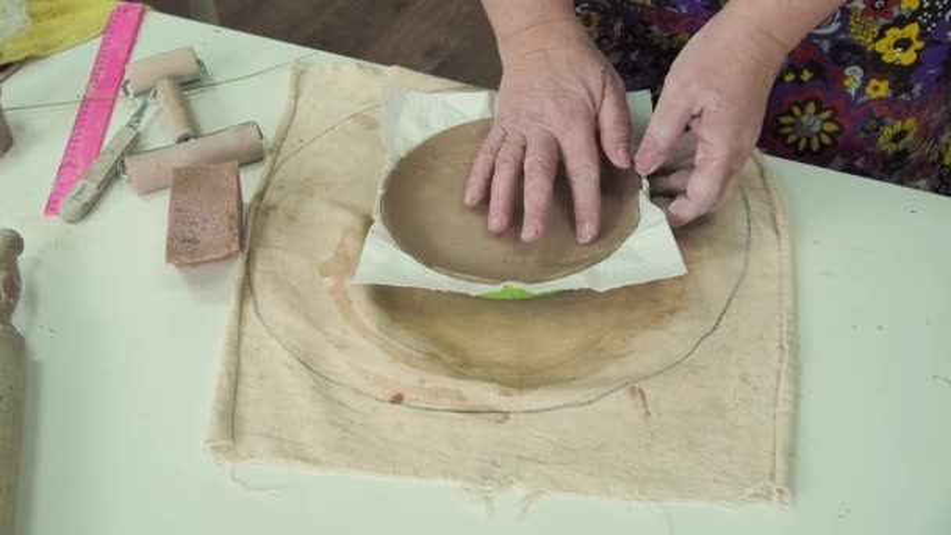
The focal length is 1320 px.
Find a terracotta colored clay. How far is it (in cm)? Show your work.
Position in the image: (465, 229)
Opposite edges: (383, 197), (628, 235)
Apparent size = √((628 - 383)² + (235 - 197)²) = 248 px
Actual size ≈ 20.2 cm
Distance from the camera = focal length × actual size / apparent size = 1320 × 20.2 / 248 = 107.5 cm
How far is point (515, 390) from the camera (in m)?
0.995
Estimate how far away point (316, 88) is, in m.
1.222
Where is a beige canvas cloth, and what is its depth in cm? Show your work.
Position in the image: (498, 357)
Opposite edges: (240, 287), (793, 404)
Apparent size = √((793 - 240)² + (404 - 287)²) = 565 px
Actual size ≈ 43.6 cm
Distance from the camera = focal length × actual size / apparent size = 1320 × 43.6 / 565 = 101.9 cm
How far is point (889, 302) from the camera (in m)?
1.043
